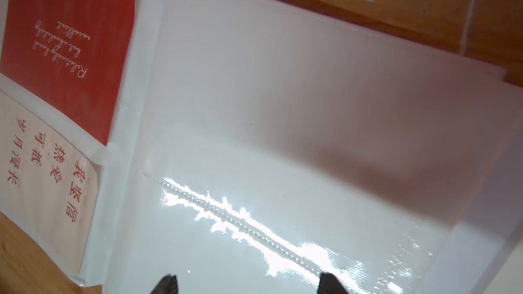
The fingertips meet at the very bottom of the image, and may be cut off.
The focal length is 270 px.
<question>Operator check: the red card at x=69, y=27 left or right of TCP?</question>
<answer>Left, as far as I can tell.</answer>
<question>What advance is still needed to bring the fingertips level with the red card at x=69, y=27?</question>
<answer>The red card at x=69, y=27 is 13.9 cm ahead.</answer>
